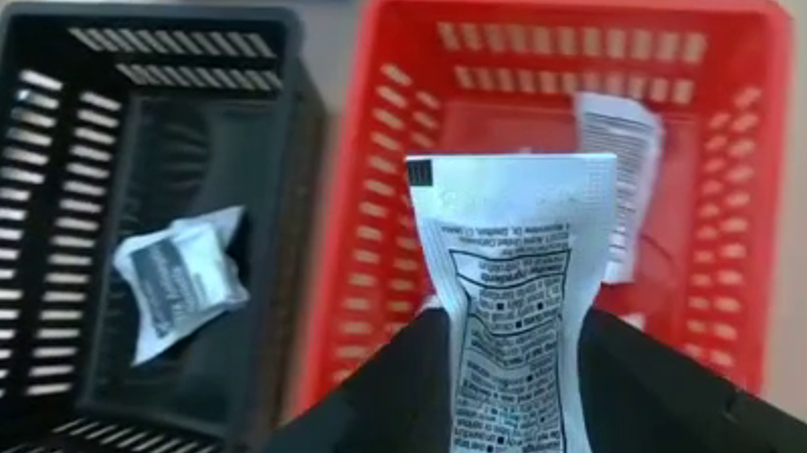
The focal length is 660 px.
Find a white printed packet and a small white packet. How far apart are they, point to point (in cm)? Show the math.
White printed packet: at (516, 209), depth ≈ 9.9 cm
Small white packet: at (174, 265), depth ≈ 24.4 cm
Offset in the image plane ≈ 11.6 cm
Depth offset = 24.4 − 9.9 = 14.5 cm
Distance = √(offset in the image plane² + depth offset²) = √(11.6² + 14.5²) = 18.6 cm
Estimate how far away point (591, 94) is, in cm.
21.4
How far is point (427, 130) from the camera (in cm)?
22.2
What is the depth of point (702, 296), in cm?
19.2
